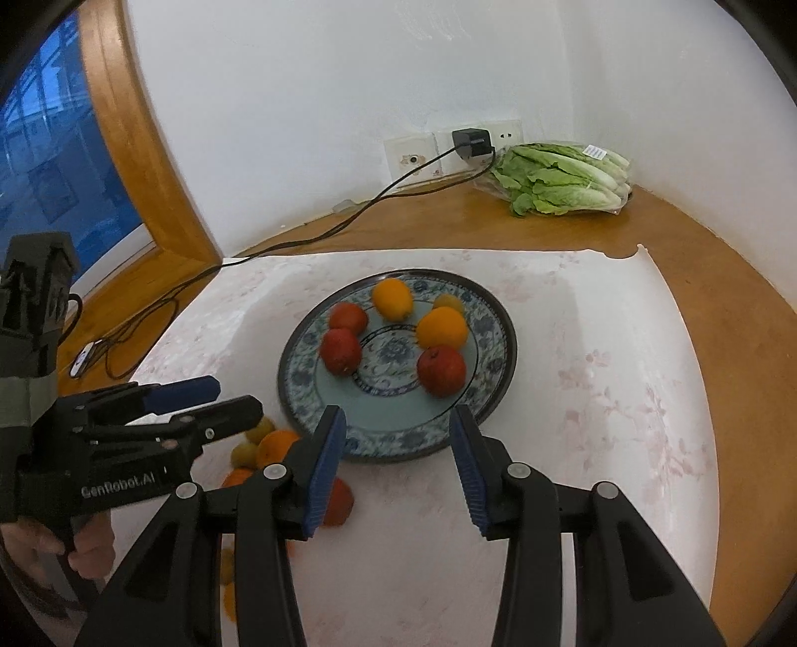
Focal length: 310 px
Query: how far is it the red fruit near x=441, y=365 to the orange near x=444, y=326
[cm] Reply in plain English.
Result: I'd say 3.1 cm.
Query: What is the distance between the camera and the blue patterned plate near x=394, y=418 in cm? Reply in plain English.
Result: About 19.2 cm from the camera.
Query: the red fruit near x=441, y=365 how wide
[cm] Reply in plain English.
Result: About 2.9 cm across.
